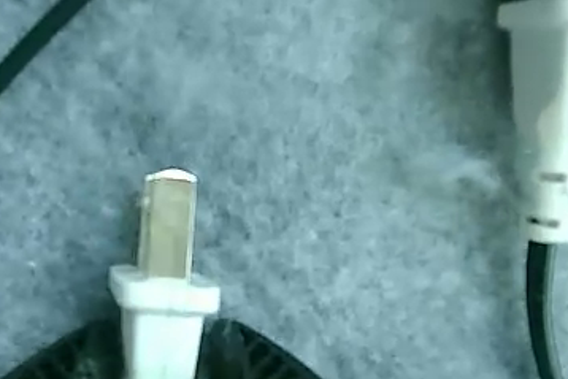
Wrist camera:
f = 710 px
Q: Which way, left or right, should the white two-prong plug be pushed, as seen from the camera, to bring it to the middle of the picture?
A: Right
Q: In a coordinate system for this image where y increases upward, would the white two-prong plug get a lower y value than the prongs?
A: Yes
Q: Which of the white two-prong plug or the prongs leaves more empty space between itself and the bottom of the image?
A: The prongs
